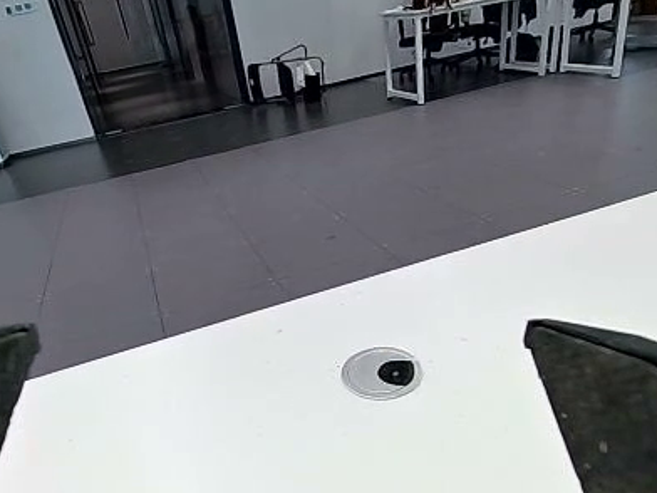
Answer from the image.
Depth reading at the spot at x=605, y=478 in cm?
7.3 cm

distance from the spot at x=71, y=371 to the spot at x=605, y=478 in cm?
47.6 cm

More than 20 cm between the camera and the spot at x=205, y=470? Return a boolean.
true

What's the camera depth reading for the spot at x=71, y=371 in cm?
45.0 cm

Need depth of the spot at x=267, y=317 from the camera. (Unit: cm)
49.7 cm

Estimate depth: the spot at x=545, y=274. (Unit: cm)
50.9 cm

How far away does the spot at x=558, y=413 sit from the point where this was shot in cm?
8.6 cm

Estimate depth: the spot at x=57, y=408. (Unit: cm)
39.8 cm

